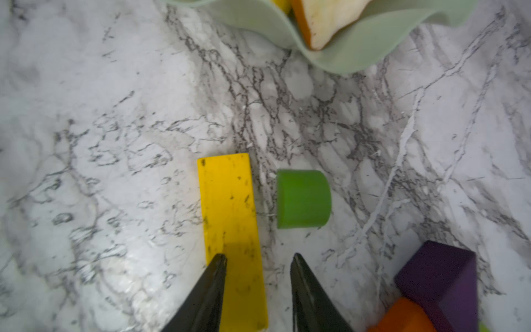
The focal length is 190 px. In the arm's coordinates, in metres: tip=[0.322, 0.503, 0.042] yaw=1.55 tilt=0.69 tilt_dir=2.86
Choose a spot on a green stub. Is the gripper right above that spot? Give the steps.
Green stub: pixel (303, 198)
Where the gripper would land: (257, 263)
Offset right in the image ≈ 0.026 m
Offset up in the image ≈ 0.033 m
Image right, in the arm's axes = (cos(yaw), sin(yaw)) = (cos(1.55), sin(1.55)) = (0.021, 1.000)
Image up, in the arm's axes = (-sin(yaw), cos(yaw)) = (-1.000, 0.021)
Move = offset right × image right + offset up × image up = 0.026 × (0.021, 1.000) + 0.033 × (-1.000, 0.021) = (-0.032, 0.027) m
New position = tip + move = (0.322, 0.503) + (-0.032, 0.027) = (0.290, 0.530) m
Distance to move = √((-0.032)² + 0.027²) = 0.042 m
Lined up (within 0.02 m)? 0.042 ≥ 0.02, so no
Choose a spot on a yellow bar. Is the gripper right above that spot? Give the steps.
Yellow bar: pixel (230, 219)
Where the gripper would land: (257, 263)
Offset right in the image ≈ -0.015 m
Offset up in the image ≈ 0.022 m
Image right, in the arm's axes = (cos(yaw), sin(yaw)) = (cos(1.55), sin(1.55)) = (0.021, 1.000)
Image up, in the arm's axes = (-sin(yaw), cos(yaw)) = (-1.000, 0.021)
Move = offset right × image right + offset up × image up = -0.015 × (0.021, 1.000) + 0.022 × (-1.000, 0.021) = (-0.022, -0.015) m
New position = tip + move = (0.322, 0.503) + (-0.022, -0.015) = (0.300, 0.488) m
Distance to move = √((-0.022)² + (-0.015)²) = 0.027 m
Lined up (within 0.02 m)? 0.027 ≥ 0.02, so no
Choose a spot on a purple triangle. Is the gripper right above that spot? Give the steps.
Purple triangle: pixel (440, 273)
Where the gripper would land: (257, 263)
Offset right in the image ≈ 0.117 m
Offset up in the image ≈ -0.010 m
Image right, in the arm's axes = (cos(yaw), sin(yaw)) = (cos(1.55), sin(1.55)) = (0.021, 1.000)
Image up, in the arm's axes = (-sin(yaw), cos(yaw)) = (-1.000, 0.021)
Move = offset right × image right + offset up × image up = 0.117 × (0.021, 1.000) + (-0.010) × (-1.000, 0.021) = (0.012, 0.117) m
New position = tip + move = (0.322, 0.503) + (0.012, 0.117) = (0.334, 0.620) m
Distance to move = √(0.012² + 0.117²) = 0.118 m
Lined up (within 0.02 m)? 0.118 ≥ 0.02, so no
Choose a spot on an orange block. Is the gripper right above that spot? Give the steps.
Orange block: pixel (403, 316)
Where the gripper would land: (257, 263)
Offset right in the image ≈ 0.098 m
Offset up in the image ≈ -0.036 m
Image right, in the arm's axes = (cos(yaw), sin(yaw)) = (cos(1.55), sin(1.55)) = (0.021, 1.000)
Image up, in the arm's axes = (-sin(yaw), cos(yaw)) = (-1.000, 0.021)
Move = offset right × image right + offset up × image up = 0.098 × (0.021, 1.000) + (-0.036) × (-1.000, 0.021) = (0.038, 0.097) m
New position = tip + move = (0.322, 0.503) + (0.038, 0.097) = (0.360, 0.600) m
Distance to move = √(0.038² + 0.097²) = 0.104 m
Lined up (within 0.02 m)? 0.104 ≥ 0.02, so no
